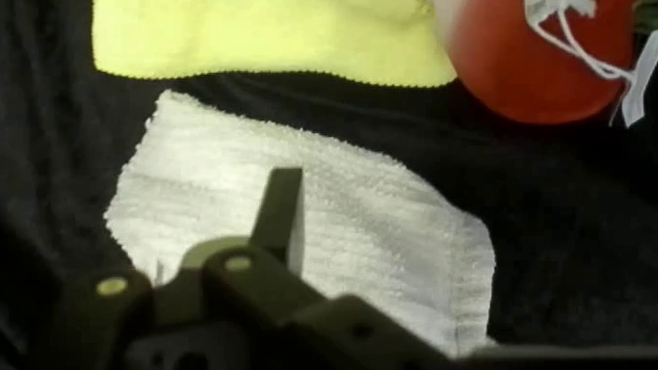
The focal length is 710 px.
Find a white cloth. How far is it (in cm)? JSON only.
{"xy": [395, 247], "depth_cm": 26.6}
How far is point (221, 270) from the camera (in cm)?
11.3
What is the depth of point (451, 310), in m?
0.26
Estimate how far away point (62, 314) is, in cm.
10.1
